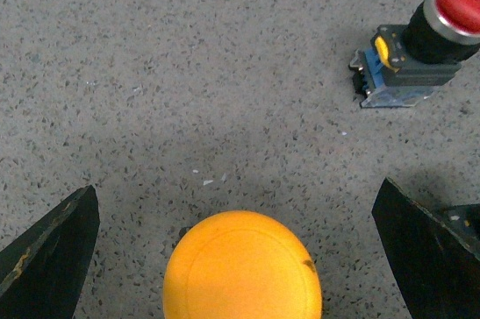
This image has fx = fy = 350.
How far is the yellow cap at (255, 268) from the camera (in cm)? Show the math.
Physical span ≈ 3.6 cm
Edges: (167, 268), (314, 268)
Span in the image = 314 - 167 = 147 px
Distance from the camera = focal length · physical span / span in the image = 350 · 3.6 / 147 = 8.6 cm
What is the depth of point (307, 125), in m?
0.187
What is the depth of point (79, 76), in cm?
18.7
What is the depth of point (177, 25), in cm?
20.8
